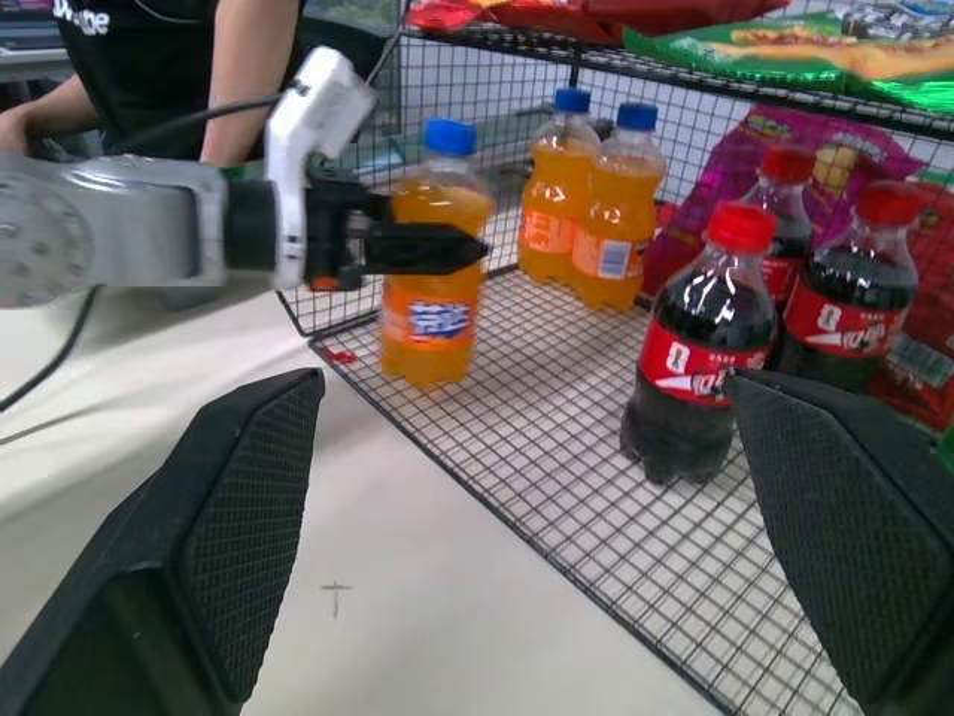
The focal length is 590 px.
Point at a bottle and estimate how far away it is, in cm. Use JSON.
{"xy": [713, 319], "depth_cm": 27.8}
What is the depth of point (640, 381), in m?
0.317
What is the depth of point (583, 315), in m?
0.479
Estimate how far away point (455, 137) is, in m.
0.321
